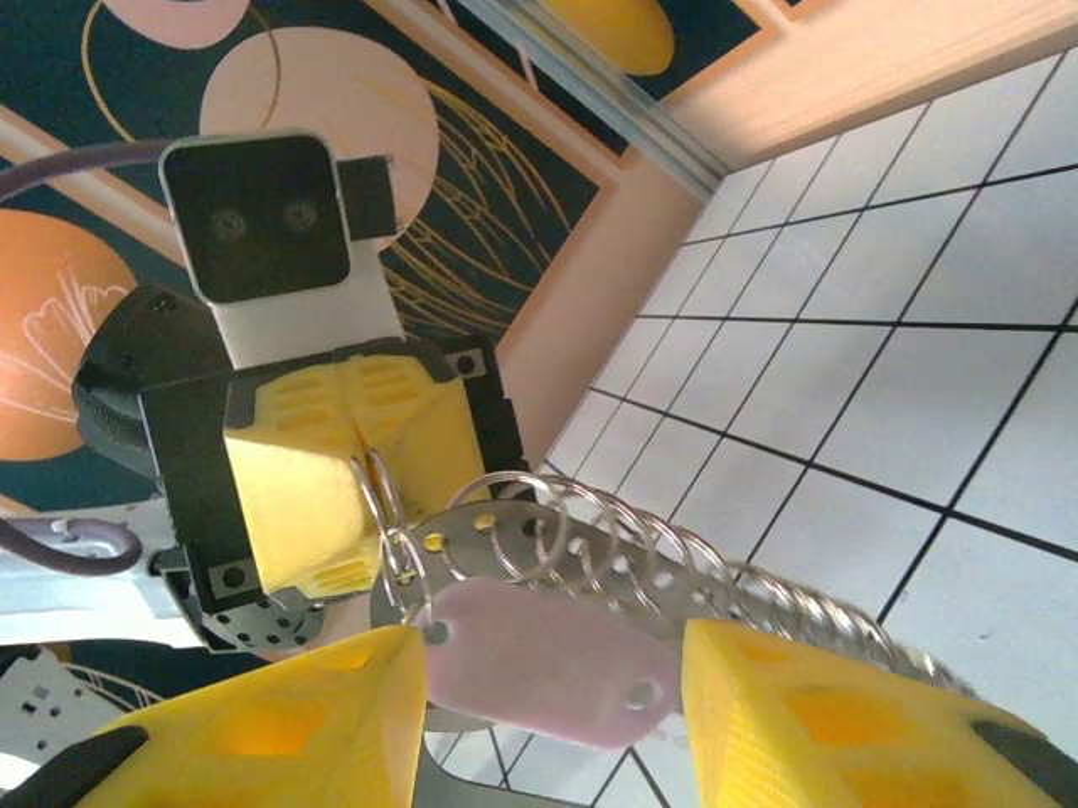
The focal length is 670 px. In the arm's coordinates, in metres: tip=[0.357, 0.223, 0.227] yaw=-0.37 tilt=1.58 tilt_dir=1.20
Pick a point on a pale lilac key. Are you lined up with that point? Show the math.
Pale lilac key: pixel (522, 674)
Spot straight below the gripper: below the picture
Error right in the picture ≈ -0.014 m
Error up in the picture ≈ 0.009 m
Picture right, in the arm's axes = (cos(yaw), sin(yaw)) = (cos(-0.37), sin(-0.37)) = (0.932, -0.362)
Picture up, in the arm's axes = (-sin(yaw), cos(yaw)) = (0.362, 0.932)
Move = error right × picture right + error up × picture up = -0.014 × (0.932, -0.362) + 0.009 × (0.362, 0.932) = (-0.010, 0.013) m
Target = tip + move = (0.357, 0.223) + (-0.010, 0.013) = (0.347, 0.236) m
Distance to move = √((-0.010)² + 0.013²) = 0.016 m
Lined up (within 0.02 m)? 0.016 < 0.02, so yes
